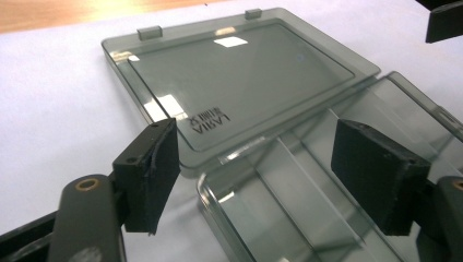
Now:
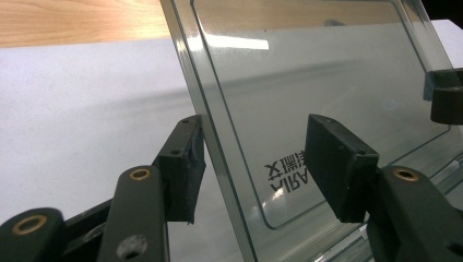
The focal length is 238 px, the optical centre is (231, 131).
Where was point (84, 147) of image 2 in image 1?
[54, 108]
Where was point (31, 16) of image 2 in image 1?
out of view
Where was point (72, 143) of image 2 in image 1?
[43, 105]
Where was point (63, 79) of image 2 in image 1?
[28, 58]
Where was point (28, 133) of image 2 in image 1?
[5, 101]
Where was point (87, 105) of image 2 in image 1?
[52, 77]
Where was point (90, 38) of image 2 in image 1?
[48, 26]
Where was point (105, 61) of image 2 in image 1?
[63, 42]
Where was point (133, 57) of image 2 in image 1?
[88, 36]
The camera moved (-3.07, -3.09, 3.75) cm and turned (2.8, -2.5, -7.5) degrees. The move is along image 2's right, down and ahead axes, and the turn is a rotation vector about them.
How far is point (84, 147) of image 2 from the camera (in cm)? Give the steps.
Same point in image 1: (54, 108)
Lens distortion: small
With the camera's turn undone = (54, 108) rotated by (-2.8, 2.5, 7.5) degrees = (74, 99)
Shift in y = 99 − 147 = -48 px
Pixels from centre = 99 − 131 = -32 px
Depth = (focal length × move down − pixels from centre × move ahead) ÷ shift = (238 × (-3.09) − (-32) × 3.75) ÷ (-48) = (-735.42 − (-120)) ÷ (-48) = -615.42 ÷ (-48) = 12.8 cm
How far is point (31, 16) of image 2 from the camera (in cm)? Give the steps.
Same point in image 1: out of view, so can't triangulate
Depth by eye ≈ 19.0 cm
